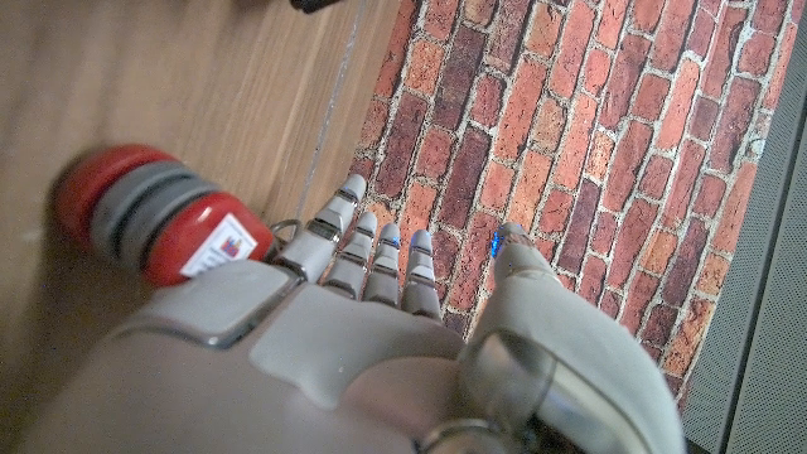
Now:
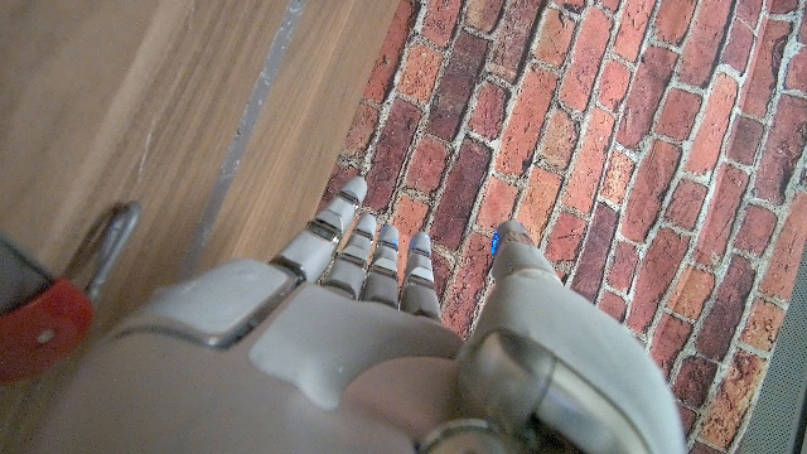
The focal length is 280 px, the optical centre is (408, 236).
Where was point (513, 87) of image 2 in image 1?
[509, 78]
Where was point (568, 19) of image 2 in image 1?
[555, 12]
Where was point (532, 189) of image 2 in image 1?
[527, 171]
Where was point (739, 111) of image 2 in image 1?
[700, 93]
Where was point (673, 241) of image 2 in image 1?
[645, 209]
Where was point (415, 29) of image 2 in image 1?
[418, 25]
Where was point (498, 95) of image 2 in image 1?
[495, 85]
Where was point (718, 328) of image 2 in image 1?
[679, 280]
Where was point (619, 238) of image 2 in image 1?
[601, 209]
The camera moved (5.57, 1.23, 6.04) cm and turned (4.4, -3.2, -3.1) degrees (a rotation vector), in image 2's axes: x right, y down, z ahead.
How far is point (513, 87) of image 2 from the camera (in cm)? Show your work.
In image 1: (509, 78)
Lens distortion: small, but non-square pixels can throw off triangulation
Depth by eye ≈ 50.6 cm
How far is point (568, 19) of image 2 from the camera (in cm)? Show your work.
In image 1: (555, 12)
Lens distortion: small, but non-square pixels can throw off triangulation
Depth by eye ≈ 51.0 cm
